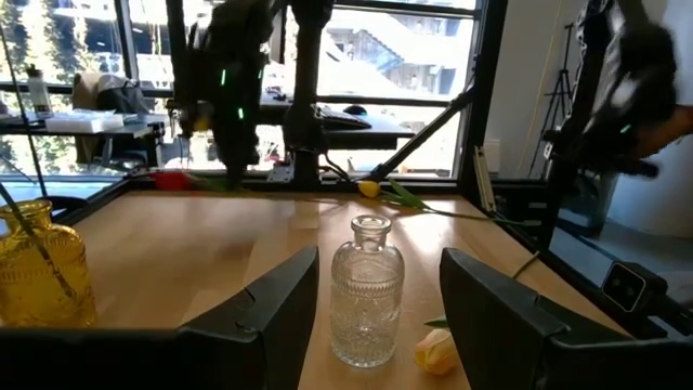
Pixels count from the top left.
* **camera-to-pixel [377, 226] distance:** 29.9 centimeters.
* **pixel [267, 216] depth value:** 66.0 centimeters.
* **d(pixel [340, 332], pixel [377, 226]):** 10.9 centimeters.
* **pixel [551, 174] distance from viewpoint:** 91.4 centimeters.
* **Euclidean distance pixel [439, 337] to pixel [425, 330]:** 6.5 centimeters.
